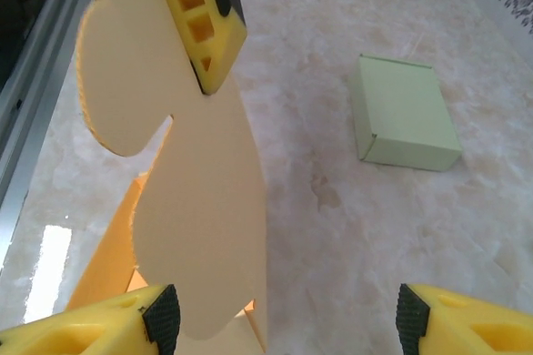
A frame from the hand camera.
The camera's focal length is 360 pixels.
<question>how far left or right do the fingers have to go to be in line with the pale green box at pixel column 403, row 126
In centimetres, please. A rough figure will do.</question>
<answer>13 right</answer>
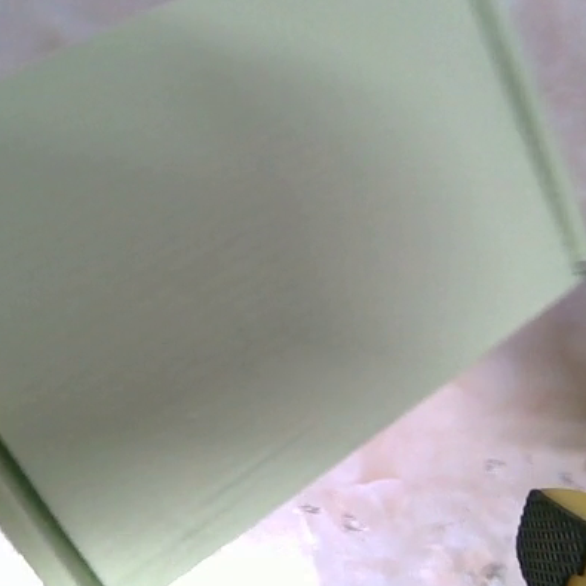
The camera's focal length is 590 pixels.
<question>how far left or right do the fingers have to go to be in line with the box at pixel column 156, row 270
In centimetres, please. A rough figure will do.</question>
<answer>2 left</answer>
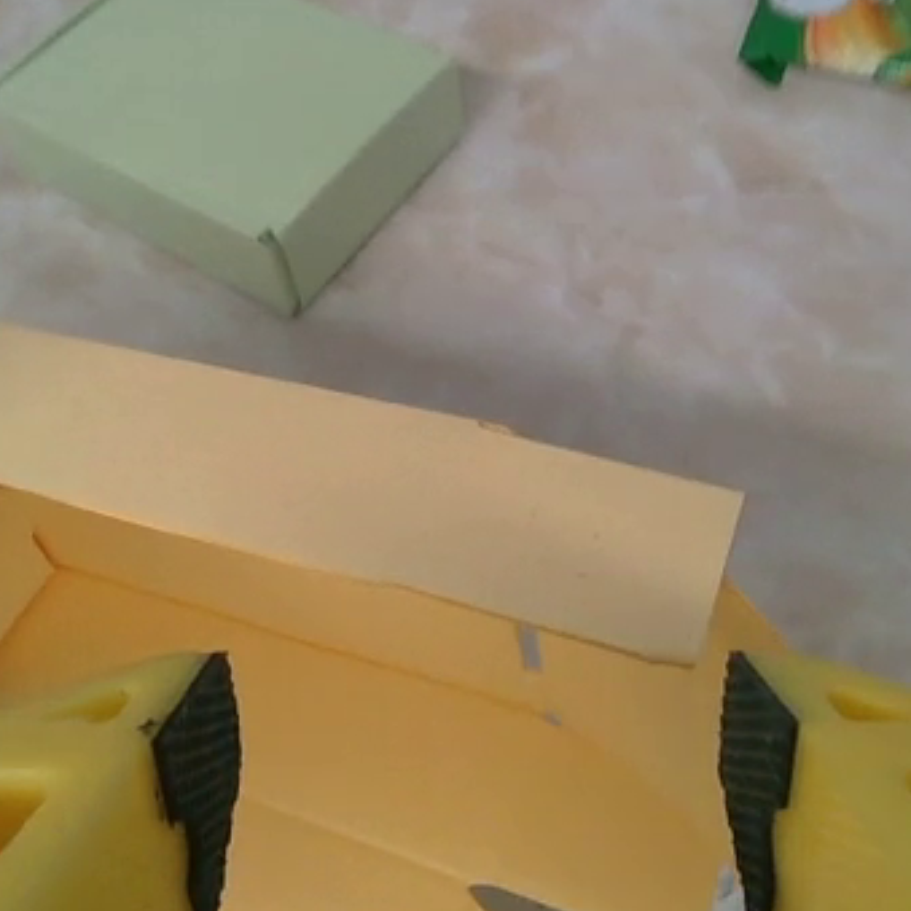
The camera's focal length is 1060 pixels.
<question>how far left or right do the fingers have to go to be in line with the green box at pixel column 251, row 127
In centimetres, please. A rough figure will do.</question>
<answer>8 left</answer>
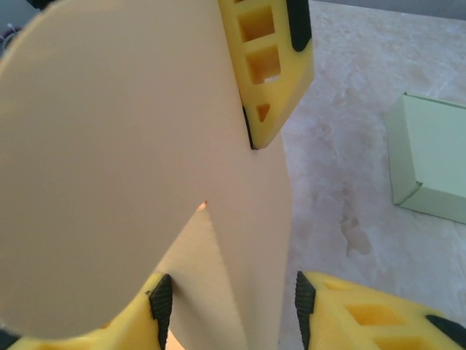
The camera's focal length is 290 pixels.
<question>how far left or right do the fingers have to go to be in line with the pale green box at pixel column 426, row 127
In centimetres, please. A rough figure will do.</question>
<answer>22 right</answer>
